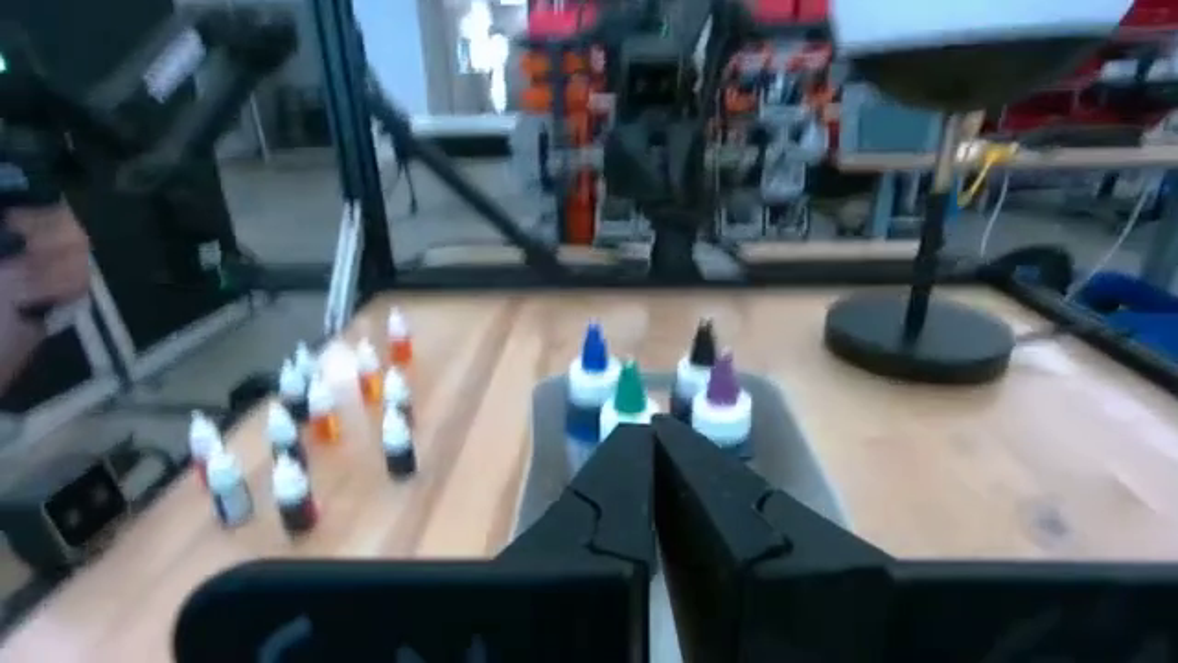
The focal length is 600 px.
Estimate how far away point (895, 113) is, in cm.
206.9
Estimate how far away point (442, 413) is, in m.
0.465
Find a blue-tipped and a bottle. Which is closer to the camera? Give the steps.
Blue-tipped: at (595, 352), depth ≈ 30.4 cm
Bottle: at (722, 407), depth ≈ 27.1 cm
Compare the depths: 27.1 < 30.4
Closer to the camera: bottle
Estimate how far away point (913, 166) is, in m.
2.097
